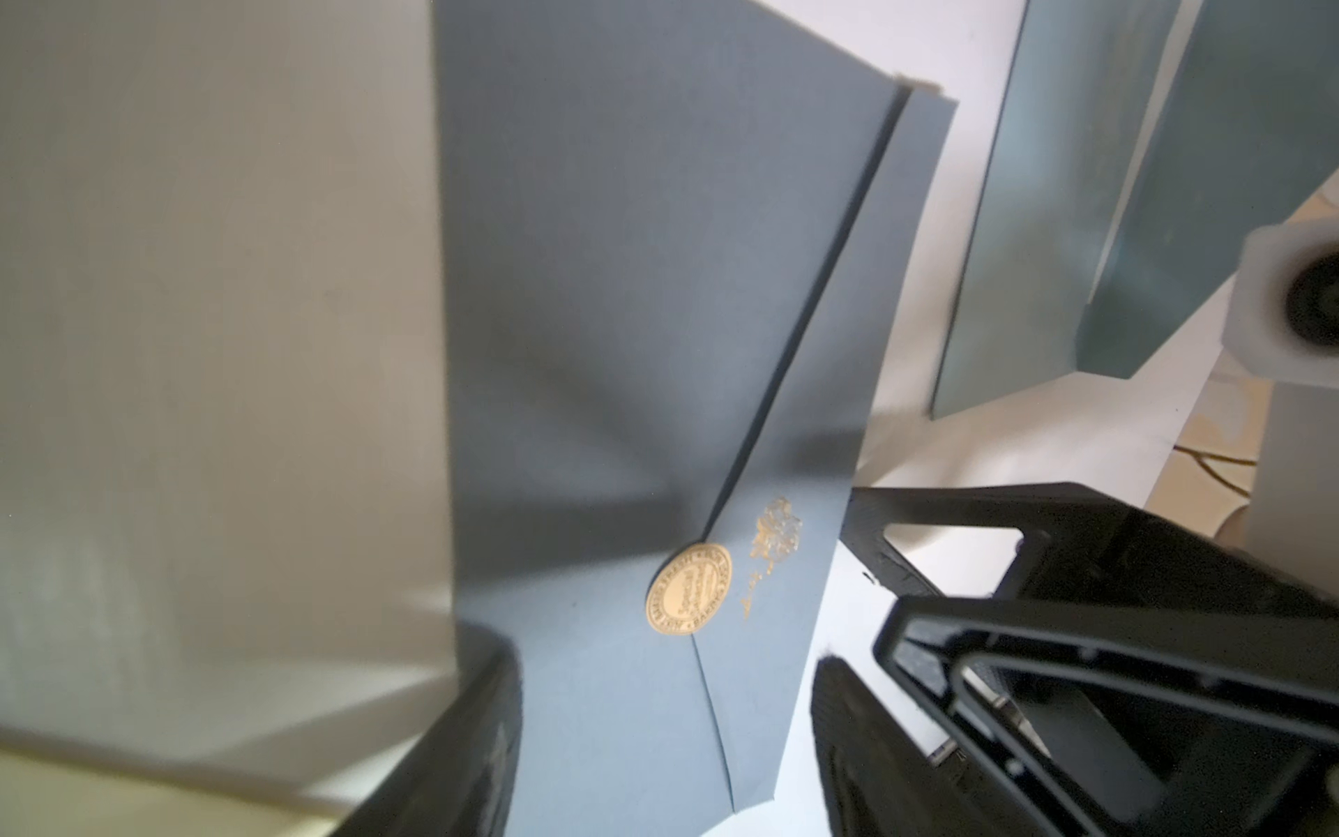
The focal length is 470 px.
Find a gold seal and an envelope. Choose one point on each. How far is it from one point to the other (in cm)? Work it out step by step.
Gold seal: at (690, 588), depth: about 12.1 cm
Envelope: at (685, 167), depth: about 7.8 cm
Difference in the image plane: about 8.1 cm
Depth difference = 12.1 - 7.8 = 4.3 cm
Straight-line distance = sqrt(difference in the image plane^2 + depth difference^2) = sqrt(8.1^2 + 4.3^2) = 9.2 cm
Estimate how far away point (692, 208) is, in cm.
8.1
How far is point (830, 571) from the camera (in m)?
0.158
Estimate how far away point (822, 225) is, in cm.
9.8
